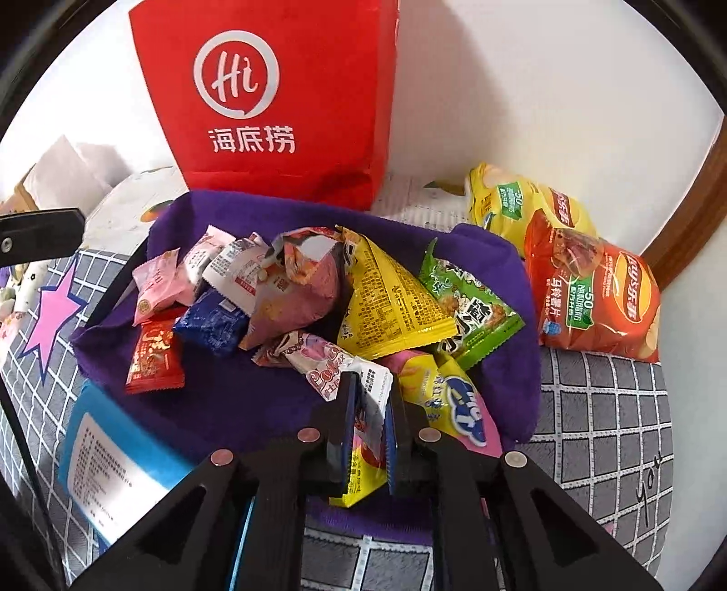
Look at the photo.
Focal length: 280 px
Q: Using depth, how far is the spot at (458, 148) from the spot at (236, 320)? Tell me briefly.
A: About 11.7 inches.
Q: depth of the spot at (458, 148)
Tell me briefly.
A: It's 11.0 inches away.
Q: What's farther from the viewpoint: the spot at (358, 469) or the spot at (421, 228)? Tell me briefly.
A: The spot at (421, 228) is further away.
